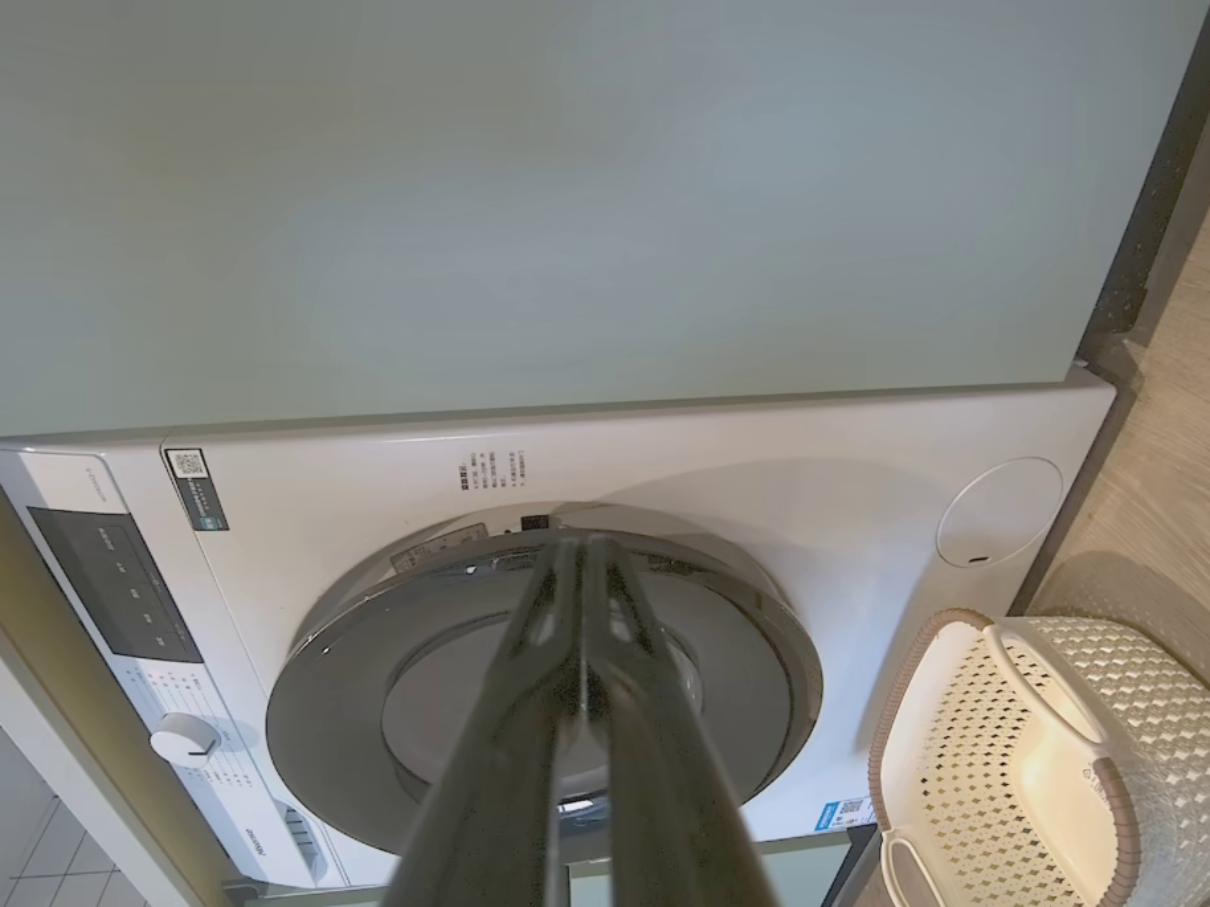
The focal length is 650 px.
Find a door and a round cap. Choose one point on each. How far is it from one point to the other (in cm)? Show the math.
Door: pixel (342, 687), depth ≈ 50.6 cm
Round cap: pixel (1000, 513), depth ≈ 51.4 cm
Offset in the image plane ≈ 54.4 cm
Depth offset = 51.4 - 50.6 = 0.8 cm
Straight-line distance = √(offset in the image plane² + depth offset²) = √(54.4² + 0.8²) = 54.4 cm
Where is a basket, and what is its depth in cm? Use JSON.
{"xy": [1189, 768], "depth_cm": 36.8}
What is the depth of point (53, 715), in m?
0.49
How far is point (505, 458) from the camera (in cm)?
42.6
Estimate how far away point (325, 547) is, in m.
0.45
